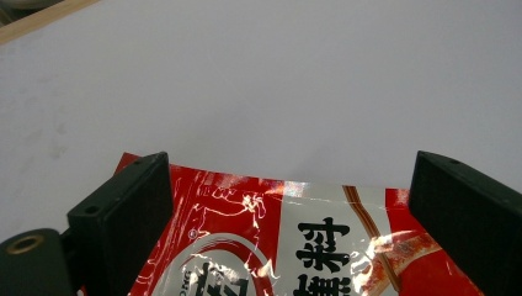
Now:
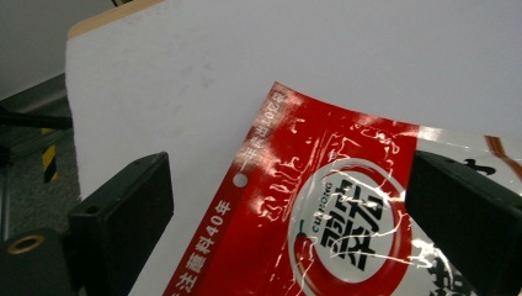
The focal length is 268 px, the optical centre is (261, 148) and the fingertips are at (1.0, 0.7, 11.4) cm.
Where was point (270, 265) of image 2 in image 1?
out of view
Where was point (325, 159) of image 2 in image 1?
[184, 241]
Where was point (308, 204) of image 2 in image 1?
out of view
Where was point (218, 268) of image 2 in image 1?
out of view
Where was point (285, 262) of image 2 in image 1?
out of view
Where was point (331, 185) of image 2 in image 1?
[190, 274]
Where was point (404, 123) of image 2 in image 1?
[270, 180]
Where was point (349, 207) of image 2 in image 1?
out of view
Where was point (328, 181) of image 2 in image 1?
[187, 270]
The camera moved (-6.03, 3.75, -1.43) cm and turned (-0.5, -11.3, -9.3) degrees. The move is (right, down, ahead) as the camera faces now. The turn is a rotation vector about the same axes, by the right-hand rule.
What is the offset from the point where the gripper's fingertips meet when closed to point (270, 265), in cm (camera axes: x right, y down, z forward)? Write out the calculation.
Same point in image 1: out of view, so can't triangulate
Depth ~ 13.5 cm
Right of the camera = (x - centre x) * depth / focal length = (270 - 261) * 13.5 / 268 = 0.5 cm
Down from the camera = (y - centre y) * depth / focal length = (265 - 148) * 13.5 / 268 = 5.9 cm
Offset = (right, down, depth) - fingertips = (0.5, 5.9, 13.5) - (1.0, 0.7, 11.4) = (-0.5, 5.2, 2.1) cm
Would the fingertips close on that exact spot? no
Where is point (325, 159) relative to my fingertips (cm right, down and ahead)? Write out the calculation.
Same point in image 1: (184, 241)
Lens distortion: small
With the camera's turn undone = (184, 241) rotated by (0.5, 11.3, 9.3) degrees = (226, 226)
Shift in x = 226 - 325 = -99 px
Pixels from centre = 226 - 261 = -35 px
Depth = (focal length * move right - pixels from centre * move ahead) / shift = (268 * (-6.03) - (-35) * (-1.43)) / (-99) = (-1616.04 - 50.05) / (-99) = -1666.09 / (-99) = 16.8 cm
Right of the camera = (x - centre x) * depth / focal length = (325 - 261) * 16.8 / 268 = 4.0 cm
Down from the camera = (y - centre y) * depth / focal length = (159 - 148) * 16.8 / 268 = 0.7 cm
Offset = (right, down, depth) - fingertips = (4.0, 0.7, 16.8) - (1.0, 0.7, 11.4) = (3.0, 0.0, 5.4) cm
Would the fingertips close on that exact spot? no
